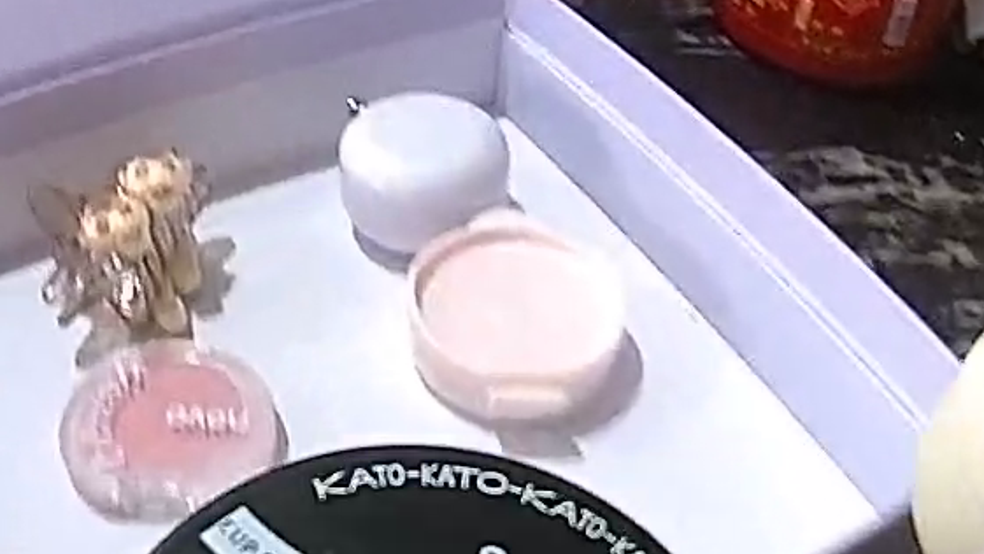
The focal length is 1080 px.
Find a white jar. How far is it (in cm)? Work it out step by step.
Location: (423, 156)
Opposite edges: (344, 207), (498, 119)
Apparent size = sqrt((498 - 344)^2 + (207 - 119)^2) = 177 px
Real size: about 5.2 cm
Depth = focal length * real size / apparent size = 1080 * 5.2 / 177 = 31.7 cm
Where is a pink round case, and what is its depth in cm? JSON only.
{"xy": [516, 323], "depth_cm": 27.6}
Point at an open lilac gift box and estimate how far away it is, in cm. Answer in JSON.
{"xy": [805, 305], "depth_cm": 26.7}
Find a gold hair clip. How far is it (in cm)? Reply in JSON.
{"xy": [130, 253], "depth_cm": 27.2}
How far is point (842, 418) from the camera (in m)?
0.266
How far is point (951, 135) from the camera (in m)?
0.387
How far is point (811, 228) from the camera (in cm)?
25.7
